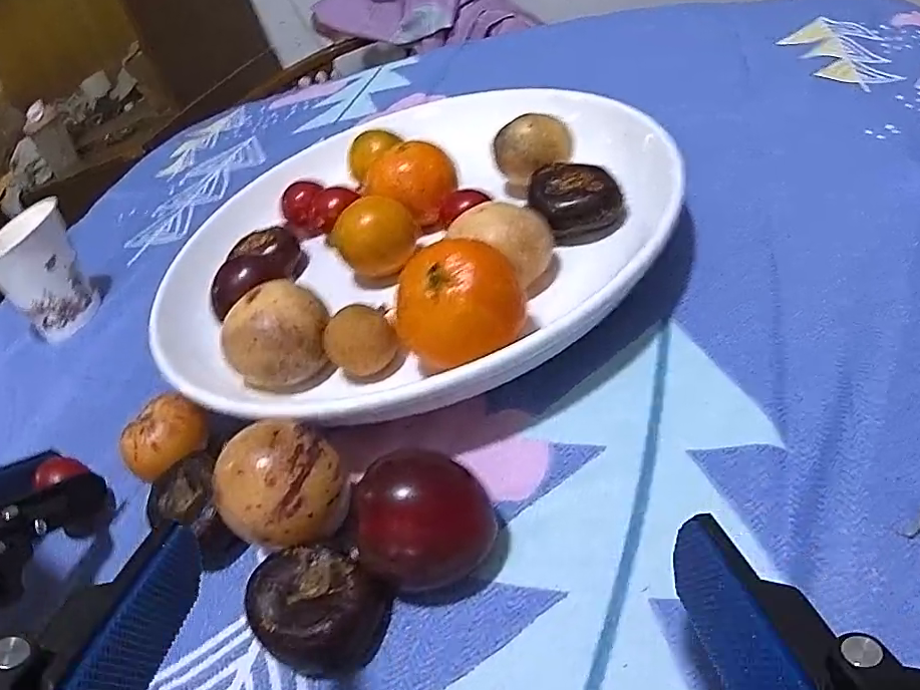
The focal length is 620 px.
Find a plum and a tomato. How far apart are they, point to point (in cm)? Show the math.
Plum: pixel (426, 522), depth ≈ 15.7 cm
Tomato: pixel (60, 471), depth ≈ 22.3 cm
Gap across the image ≈ 15.7 cm
Depth gap = 22.3 - 15.7 = 6.6 cm
Straight-line distance = sqrt(gap across the image^2 + depth gap^2) = sqrt(15.7^2 + 6.6^2) = 17.0 cm
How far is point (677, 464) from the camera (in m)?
0.179
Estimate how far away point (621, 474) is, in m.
0.183
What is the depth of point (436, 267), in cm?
19.7
